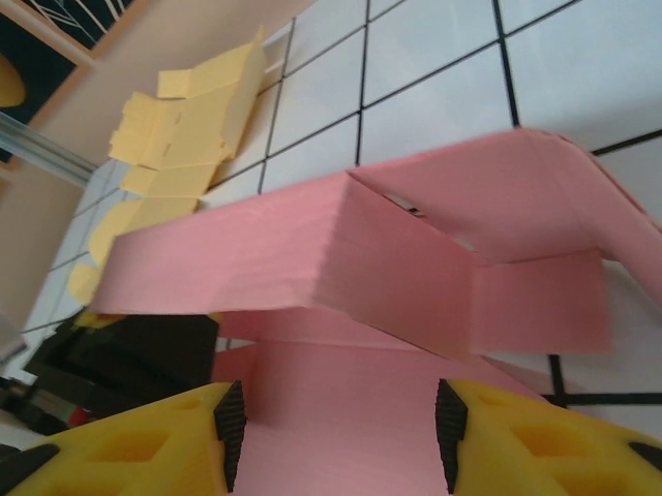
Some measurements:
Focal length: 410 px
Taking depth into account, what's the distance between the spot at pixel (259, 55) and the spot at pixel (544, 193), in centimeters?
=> Approx. 36.1 centimeters.
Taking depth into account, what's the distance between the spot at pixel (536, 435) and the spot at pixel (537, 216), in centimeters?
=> Approx. 7.3 centimeters.
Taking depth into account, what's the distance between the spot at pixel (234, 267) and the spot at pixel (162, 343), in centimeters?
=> Approx. 8.6 centimeters.
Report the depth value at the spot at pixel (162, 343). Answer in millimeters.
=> Approx. 183 millimeters.
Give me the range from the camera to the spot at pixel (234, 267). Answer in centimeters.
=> Approx. 12.0 centimeters.
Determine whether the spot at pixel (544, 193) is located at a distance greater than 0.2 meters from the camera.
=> No.
